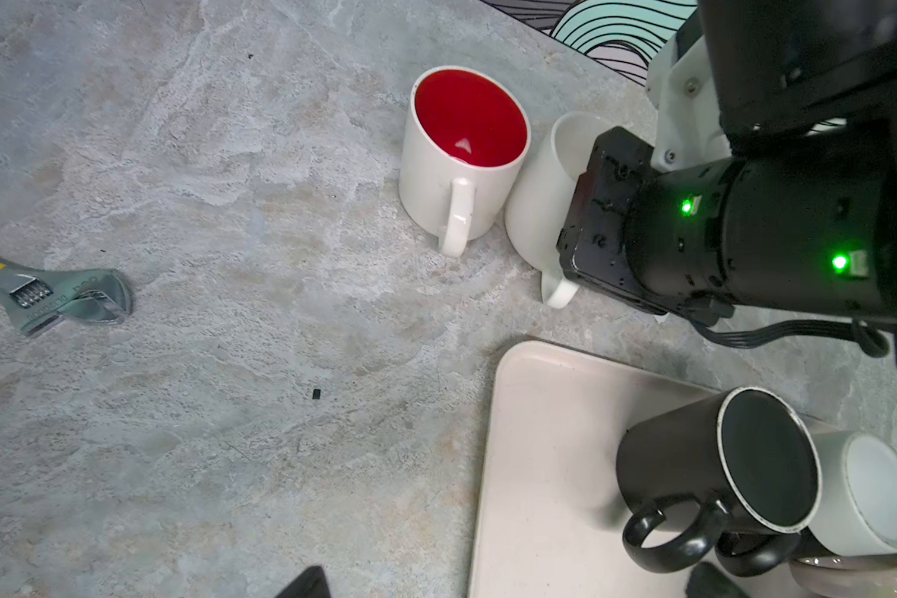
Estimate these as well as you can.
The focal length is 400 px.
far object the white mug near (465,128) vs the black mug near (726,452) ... white mug
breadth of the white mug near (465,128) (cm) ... 7.5
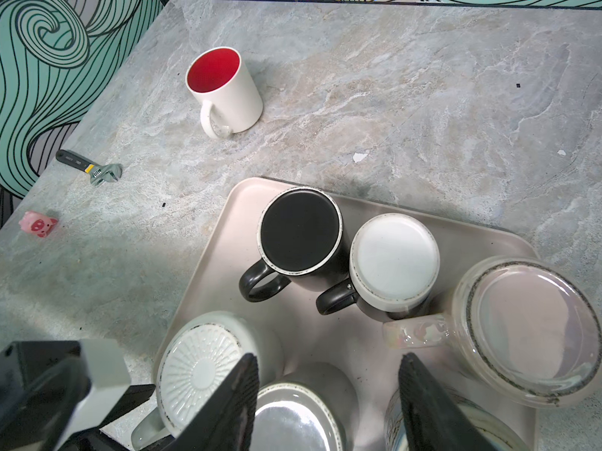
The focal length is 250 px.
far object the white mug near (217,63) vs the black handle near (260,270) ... white mug
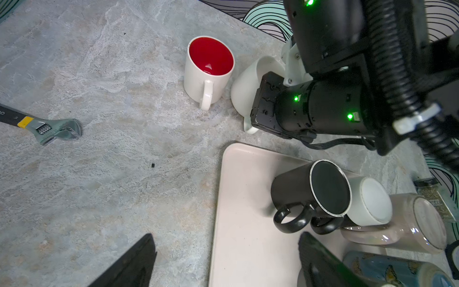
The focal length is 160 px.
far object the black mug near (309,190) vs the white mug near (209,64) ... white mug
